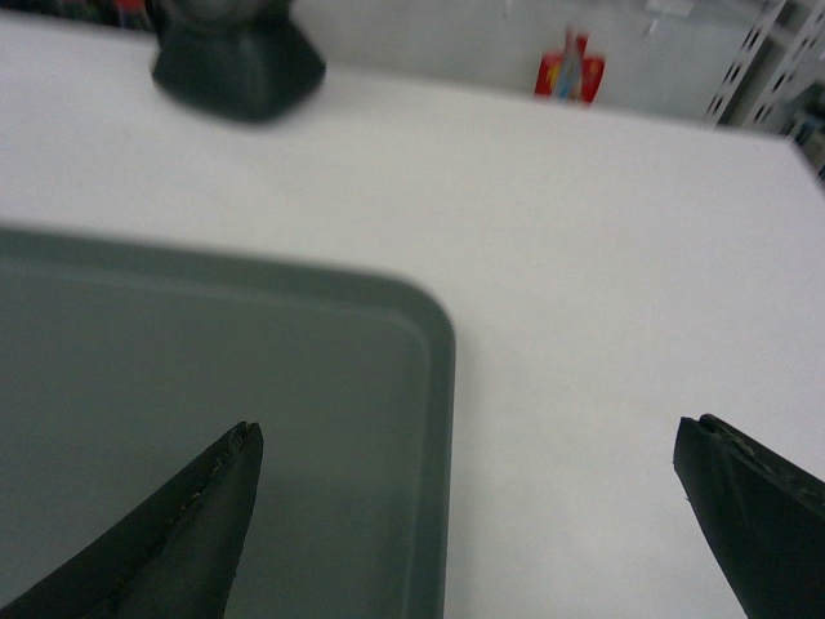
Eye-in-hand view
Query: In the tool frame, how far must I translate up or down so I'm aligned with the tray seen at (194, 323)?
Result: It's 35 mm down.
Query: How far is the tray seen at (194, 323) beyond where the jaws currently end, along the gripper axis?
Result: It's 100 mm.
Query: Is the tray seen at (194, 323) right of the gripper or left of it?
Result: Left!
